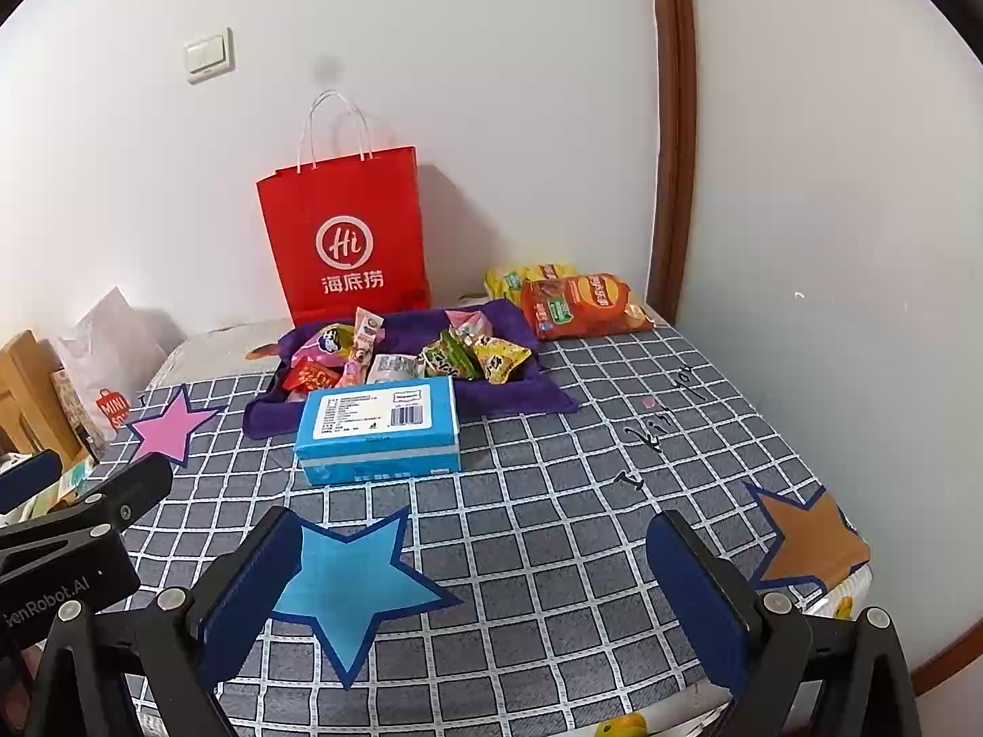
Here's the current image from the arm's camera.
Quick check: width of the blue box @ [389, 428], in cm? Approximately 9.7 centimetres.
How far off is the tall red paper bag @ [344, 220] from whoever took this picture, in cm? Approximately 53.1 centimetres.
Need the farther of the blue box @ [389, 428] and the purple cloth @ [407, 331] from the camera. Farther: the purple cloth
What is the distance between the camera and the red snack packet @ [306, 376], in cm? Roughly 47.2 centimetres from the viewpoint.
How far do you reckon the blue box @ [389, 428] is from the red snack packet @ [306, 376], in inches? Looks like 6.6 inches.
